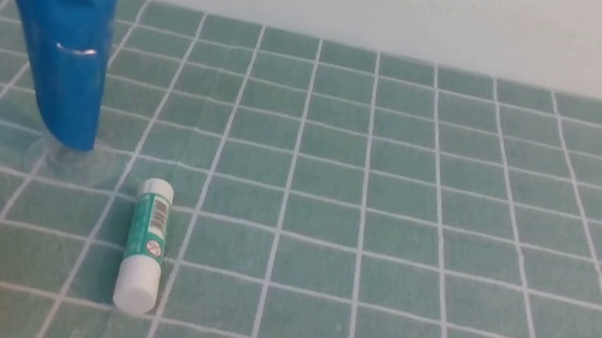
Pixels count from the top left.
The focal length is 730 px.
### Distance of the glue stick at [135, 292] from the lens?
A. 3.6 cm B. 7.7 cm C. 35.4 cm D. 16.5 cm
C. 35.4 cm

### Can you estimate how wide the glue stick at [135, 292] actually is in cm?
1.8 cm

